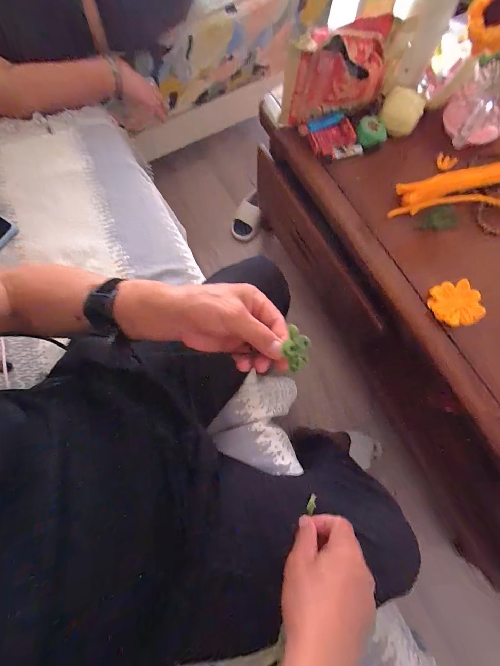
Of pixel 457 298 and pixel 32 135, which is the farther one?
pixel 32 135

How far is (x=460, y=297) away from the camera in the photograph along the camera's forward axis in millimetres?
458

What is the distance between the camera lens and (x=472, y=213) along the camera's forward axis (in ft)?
1.71

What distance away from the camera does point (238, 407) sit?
487 mm

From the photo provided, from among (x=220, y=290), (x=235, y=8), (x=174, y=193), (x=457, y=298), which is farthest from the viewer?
(x=174, y=193)

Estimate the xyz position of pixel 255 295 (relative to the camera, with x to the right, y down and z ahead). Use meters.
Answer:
(0.005, -0.040, 0.291)

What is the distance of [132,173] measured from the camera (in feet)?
2.06

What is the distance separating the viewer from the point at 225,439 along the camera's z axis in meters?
0.48

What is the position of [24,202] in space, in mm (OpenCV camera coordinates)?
(-490, -283, 586)

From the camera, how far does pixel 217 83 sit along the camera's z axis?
963mm

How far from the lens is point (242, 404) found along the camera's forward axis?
48.9 centimetres

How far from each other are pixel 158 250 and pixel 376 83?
56.5 centimetres

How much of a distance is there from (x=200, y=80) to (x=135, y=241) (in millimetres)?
786

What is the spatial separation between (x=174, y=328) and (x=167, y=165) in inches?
44.55

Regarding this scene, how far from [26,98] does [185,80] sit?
0.48 m

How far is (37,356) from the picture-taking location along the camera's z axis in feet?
1.56

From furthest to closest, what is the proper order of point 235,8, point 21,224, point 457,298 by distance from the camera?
1. point 235,8
2. point 21,224
3. point 457,298

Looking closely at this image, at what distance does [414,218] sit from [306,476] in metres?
0.52

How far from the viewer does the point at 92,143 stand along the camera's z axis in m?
0.62

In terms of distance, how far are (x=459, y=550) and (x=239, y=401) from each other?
2.516ft

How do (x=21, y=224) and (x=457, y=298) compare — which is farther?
(x=21, y=224)

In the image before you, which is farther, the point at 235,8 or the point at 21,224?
the point at 235,8

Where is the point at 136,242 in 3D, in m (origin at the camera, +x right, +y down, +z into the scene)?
(-0.231, -0.185, 0.550)
